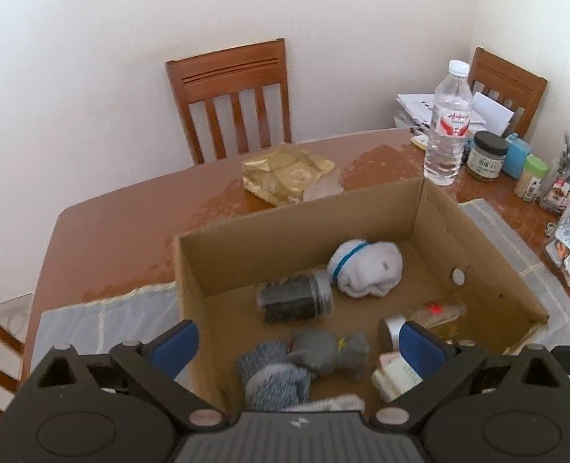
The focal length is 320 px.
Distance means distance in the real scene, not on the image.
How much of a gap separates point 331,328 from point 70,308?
35.3 centimetres

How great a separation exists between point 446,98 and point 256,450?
0.503 m

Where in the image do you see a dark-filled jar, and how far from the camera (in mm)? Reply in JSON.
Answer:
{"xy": [294, 299], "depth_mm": 310}

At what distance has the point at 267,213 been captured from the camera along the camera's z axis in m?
0.309

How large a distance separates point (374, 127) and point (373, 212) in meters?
1.038

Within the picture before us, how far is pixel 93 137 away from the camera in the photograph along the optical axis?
0.919m

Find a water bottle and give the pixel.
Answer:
(448, 128)

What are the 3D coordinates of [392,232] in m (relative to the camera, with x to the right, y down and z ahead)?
(0.136, 0.001, 0.388)

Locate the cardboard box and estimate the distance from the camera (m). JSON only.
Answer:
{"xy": [490, 256], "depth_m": 0.265}

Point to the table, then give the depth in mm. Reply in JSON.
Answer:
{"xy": [132, 222], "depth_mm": 485}

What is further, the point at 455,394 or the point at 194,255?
the point at 194,255

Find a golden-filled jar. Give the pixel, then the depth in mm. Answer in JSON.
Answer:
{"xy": [435, 314], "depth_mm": 283}

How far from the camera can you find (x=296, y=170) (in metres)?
0.447

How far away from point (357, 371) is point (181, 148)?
1014 mm

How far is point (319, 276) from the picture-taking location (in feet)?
1.063

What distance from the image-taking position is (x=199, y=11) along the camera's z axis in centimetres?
78.0

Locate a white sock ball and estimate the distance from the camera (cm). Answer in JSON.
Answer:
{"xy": [367, 269], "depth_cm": 32.8}

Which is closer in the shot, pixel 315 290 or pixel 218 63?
pixel 315 290

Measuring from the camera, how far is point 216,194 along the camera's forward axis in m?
0.520

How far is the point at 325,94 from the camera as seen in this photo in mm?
1106

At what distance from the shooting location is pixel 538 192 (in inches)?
17.83

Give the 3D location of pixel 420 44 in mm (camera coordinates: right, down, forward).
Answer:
(543, -779, 1053)

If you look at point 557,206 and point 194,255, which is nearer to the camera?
point 194,255
